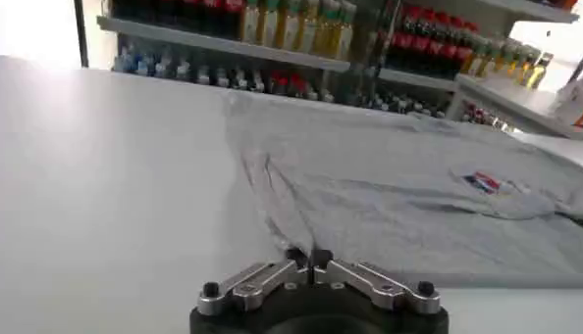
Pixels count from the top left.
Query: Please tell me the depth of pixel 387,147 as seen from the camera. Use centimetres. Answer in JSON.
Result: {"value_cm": 44}
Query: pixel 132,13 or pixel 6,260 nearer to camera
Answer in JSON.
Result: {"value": "pixel 6,260"}
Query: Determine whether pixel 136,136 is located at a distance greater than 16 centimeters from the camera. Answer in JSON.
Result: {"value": true}
